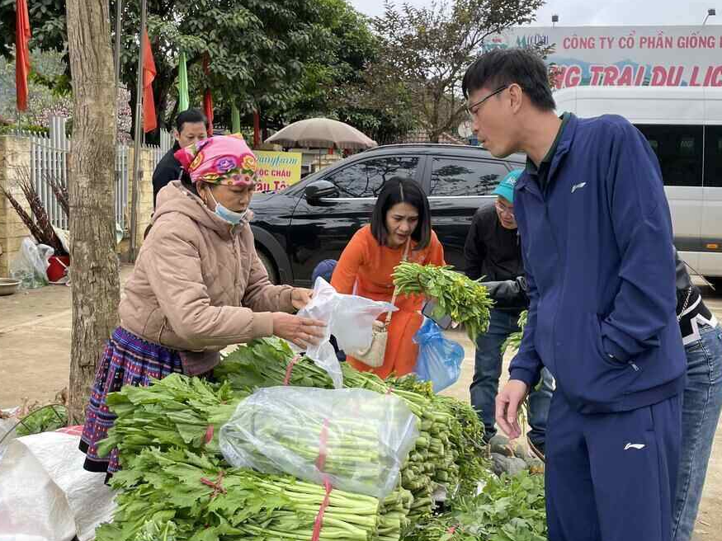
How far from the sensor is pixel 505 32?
2075cm

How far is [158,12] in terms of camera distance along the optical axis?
703 inches

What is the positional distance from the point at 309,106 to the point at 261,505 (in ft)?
76.9

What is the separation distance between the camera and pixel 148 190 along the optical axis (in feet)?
49.0

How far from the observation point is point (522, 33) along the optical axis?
21.6 metres

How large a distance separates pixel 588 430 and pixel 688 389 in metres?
0.41

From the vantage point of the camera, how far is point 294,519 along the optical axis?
217cm

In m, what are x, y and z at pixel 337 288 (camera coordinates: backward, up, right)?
(-4.06, -0.09, -0.13)

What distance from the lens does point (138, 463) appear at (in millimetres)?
2392

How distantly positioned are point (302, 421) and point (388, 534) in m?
0.43

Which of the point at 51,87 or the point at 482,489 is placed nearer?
the point at 482,489

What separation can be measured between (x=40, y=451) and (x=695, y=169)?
360 inches

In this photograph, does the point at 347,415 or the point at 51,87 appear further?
the point at 51,87

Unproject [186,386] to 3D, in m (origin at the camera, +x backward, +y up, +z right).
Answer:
(-2.57, -0.38, -0.58)

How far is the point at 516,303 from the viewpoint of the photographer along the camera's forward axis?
4.43m

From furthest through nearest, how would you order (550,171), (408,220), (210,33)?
1. (210,33)
2. (408,220)
3. (550,171)

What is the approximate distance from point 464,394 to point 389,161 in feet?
10.8

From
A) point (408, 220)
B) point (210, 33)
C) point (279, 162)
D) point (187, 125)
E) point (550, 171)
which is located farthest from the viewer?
point (210, 33)

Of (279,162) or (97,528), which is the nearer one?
(97,528)

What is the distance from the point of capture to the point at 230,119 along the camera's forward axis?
2425 cm

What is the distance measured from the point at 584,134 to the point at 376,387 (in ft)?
4.52

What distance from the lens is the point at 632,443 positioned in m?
1.95

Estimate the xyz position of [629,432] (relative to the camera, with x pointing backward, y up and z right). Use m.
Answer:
(-1.95, -0.42, 0.69)
